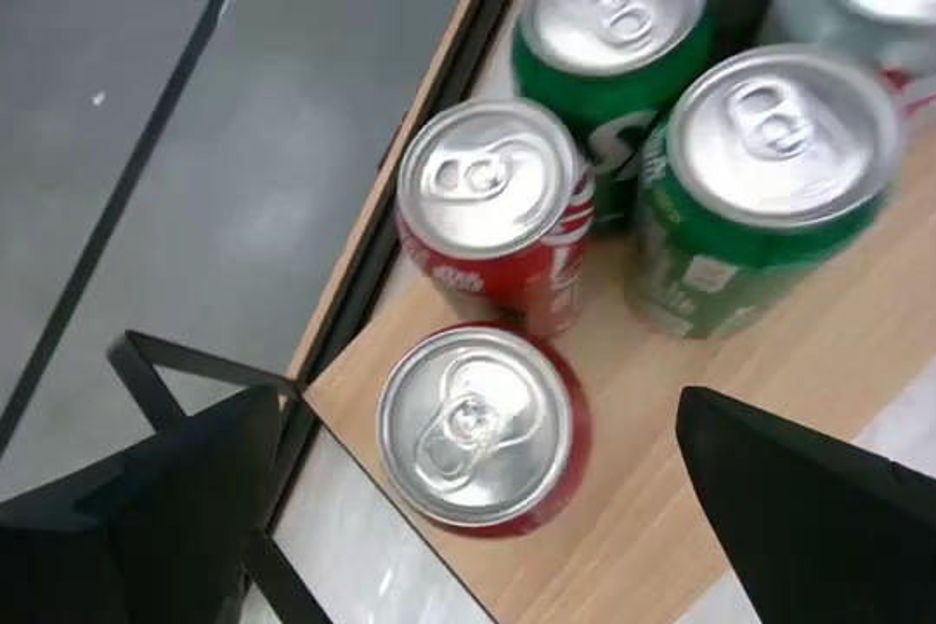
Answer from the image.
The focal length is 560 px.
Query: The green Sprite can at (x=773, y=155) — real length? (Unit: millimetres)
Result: approx. 123 mm
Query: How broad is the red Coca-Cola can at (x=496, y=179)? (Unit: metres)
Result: approx. 0.060 m
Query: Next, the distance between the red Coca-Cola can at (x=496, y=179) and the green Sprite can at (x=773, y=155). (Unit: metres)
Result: approx. 0.073 m
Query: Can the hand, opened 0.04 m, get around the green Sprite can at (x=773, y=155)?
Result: no
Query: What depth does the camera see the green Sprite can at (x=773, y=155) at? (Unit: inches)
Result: approx. 5.8 in
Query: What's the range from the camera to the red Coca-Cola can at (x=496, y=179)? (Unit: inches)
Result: approx. 6.5 in
